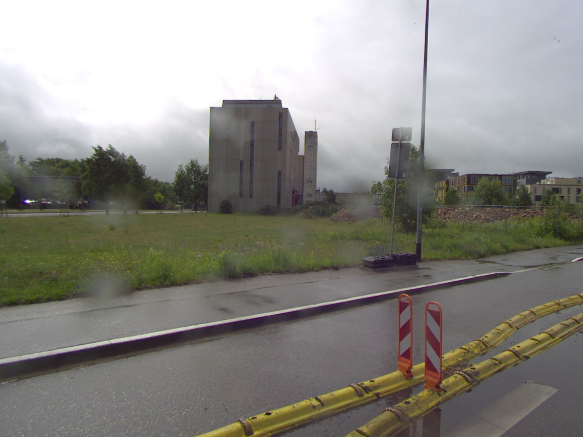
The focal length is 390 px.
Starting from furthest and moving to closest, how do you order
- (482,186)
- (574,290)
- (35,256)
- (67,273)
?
(482,186)
(35,256)
(574,290)
(67,273)

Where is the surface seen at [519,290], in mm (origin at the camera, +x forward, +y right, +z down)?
(7687, 4584, 1393)

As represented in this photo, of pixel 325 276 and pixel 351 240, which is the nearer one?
pixel 325 276

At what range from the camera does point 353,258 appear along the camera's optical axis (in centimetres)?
1040

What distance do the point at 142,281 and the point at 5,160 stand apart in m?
82.8

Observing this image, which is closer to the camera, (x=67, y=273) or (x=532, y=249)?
(x=67, y=273)

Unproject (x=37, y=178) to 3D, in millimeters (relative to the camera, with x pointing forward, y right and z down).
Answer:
(78771, -49853, -7660)

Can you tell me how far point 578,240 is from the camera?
21.7 meters

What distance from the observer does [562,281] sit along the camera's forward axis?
8710 mm

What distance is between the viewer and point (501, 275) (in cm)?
972

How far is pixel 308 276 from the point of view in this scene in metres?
8.25

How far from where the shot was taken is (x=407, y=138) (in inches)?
380

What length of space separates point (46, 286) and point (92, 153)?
60.7 m

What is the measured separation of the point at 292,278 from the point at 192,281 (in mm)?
1989

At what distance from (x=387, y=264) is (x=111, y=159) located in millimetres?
58918

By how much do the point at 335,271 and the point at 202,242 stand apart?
8980mm

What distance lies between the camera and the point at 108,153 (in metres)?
59.2

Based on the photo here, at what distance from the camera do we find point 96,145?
200ft

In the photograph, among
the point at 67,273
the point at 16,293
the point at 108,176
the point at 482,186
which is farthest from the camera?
the point at 482,186

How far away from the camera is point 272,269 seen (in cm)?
867

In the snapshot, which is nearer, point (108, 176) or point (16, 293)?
point (16, 293)

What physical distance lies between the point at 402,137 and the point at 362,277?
146 inches

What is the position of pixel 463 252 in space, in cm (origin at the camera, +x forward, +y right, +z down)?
(1349, 605, 115)
